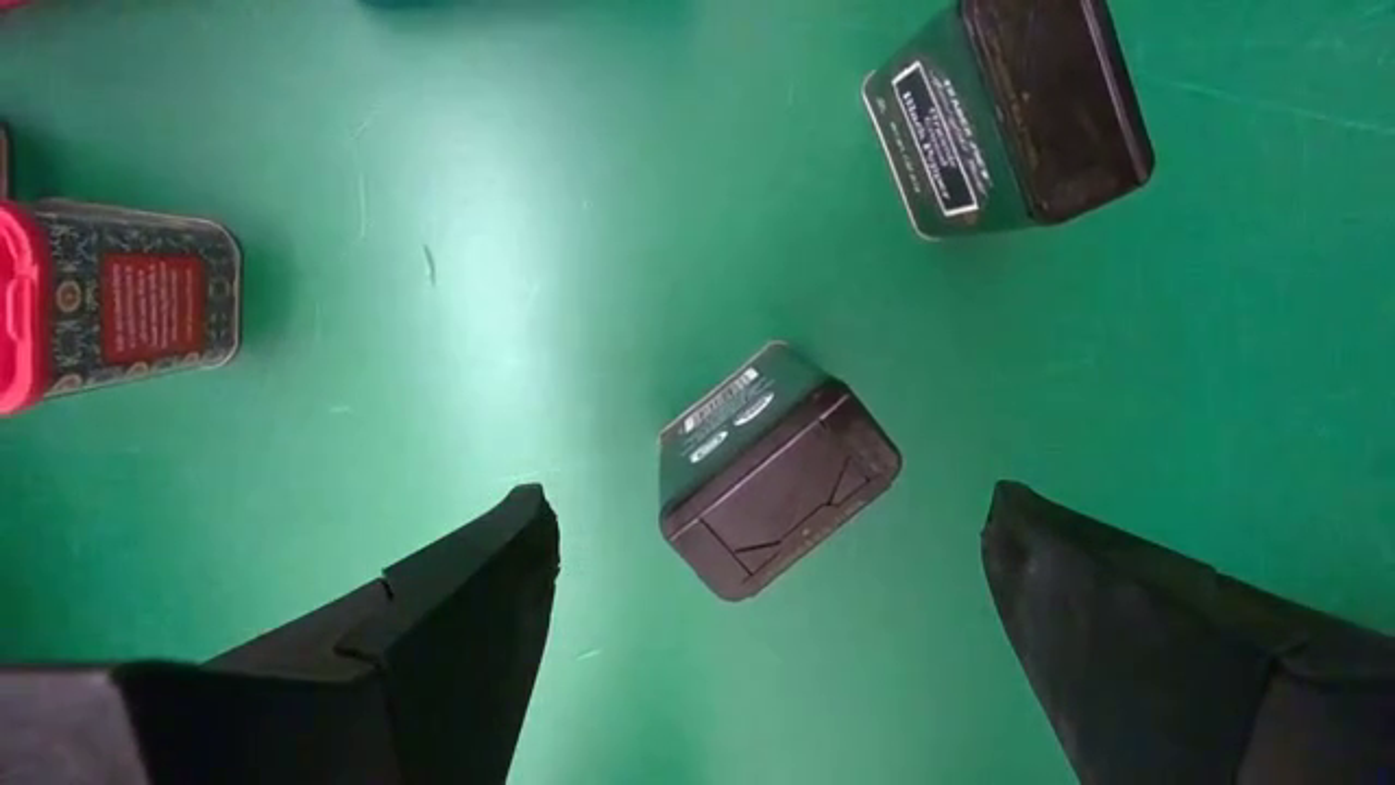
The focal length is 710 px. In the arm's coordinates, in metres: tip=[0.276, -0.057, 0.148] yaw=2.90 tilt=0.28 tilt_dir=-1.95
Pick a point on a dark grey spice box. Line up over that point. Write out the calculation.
Dark grey spice box: at (779, 467)
Spot straight below the gripper: (737, 462)
Gap right in the picture ≈ 0.011 m
Gap up in the picture ≈ -0.001 m
Picture right, in the arm's axes = (cos(yaw), sin(yaw)) = (cos(2.90), sin(2.90)) = (-0.971, 0.239)
Picture up, in the arm's axes = (-sin(yaw), cos(yaw)) = (-0.239, -0.971)
Move = gap right * picture right + gap up * picture up = 0.011 * (-0.971, 0.239) + (-0.001) * (-0.239, -0.971) = (-0.010, 0.004) m
New position = tip + move = (0.276, -0.057) + (-0.010, 0.004) = (0.266, -0.053) m
Length of the move = sqrt((-0.010)^2 + 0.004^2) = 0.011 m
Lined up already (within 0.02 m)? 0.011 < 0.02, so yes
